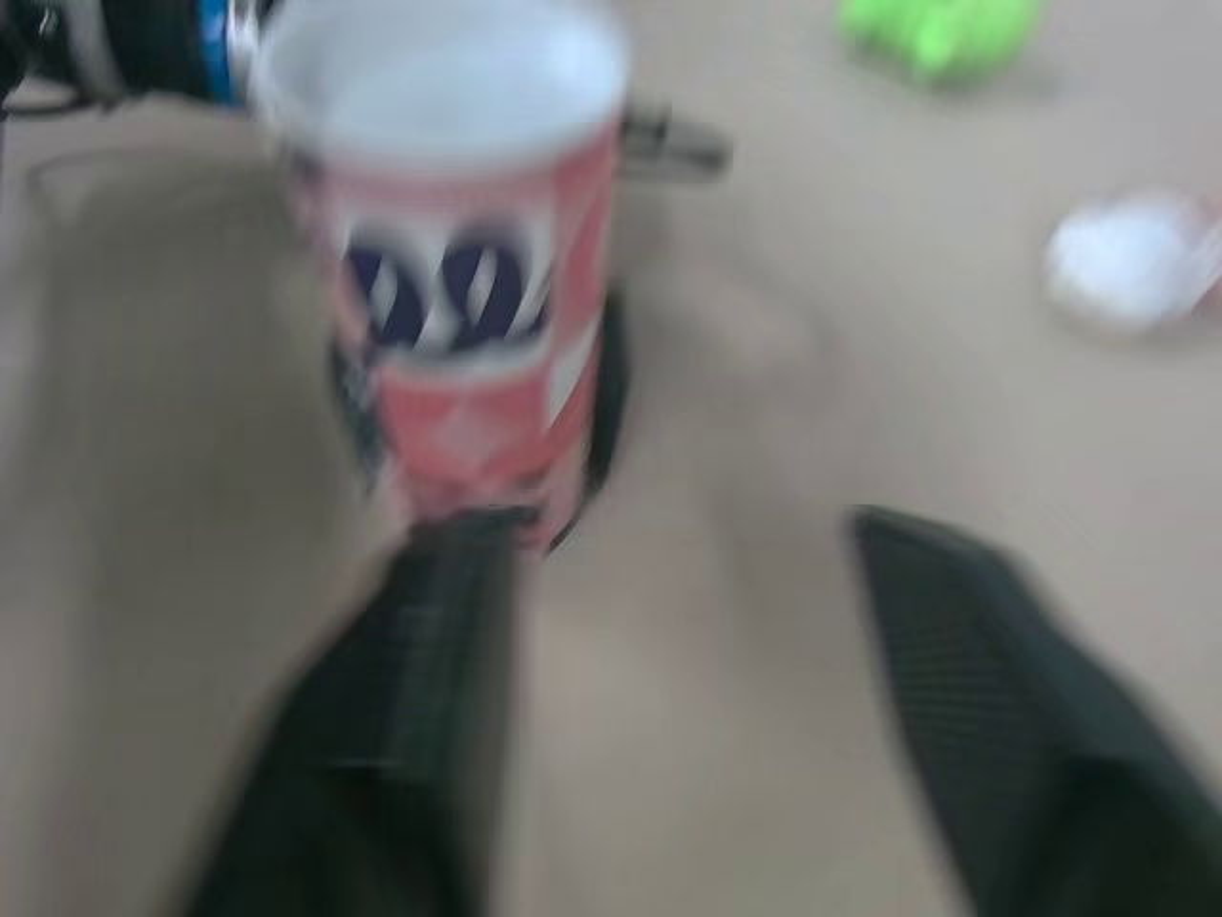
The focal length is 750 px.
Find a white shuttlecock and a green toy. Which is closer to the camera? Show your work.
White shuttlecock: at (1131, 266), depth ≈ 30.5 cm
Green toy: at (944, 39), depth ≈ 39.7 cm
Compare the depths: 30.5 < 39.7
Closer: white shuttlecock
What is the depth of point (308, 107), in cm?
13.4
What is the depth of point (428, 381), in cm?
16.1
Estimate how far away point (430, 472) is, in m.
0.189
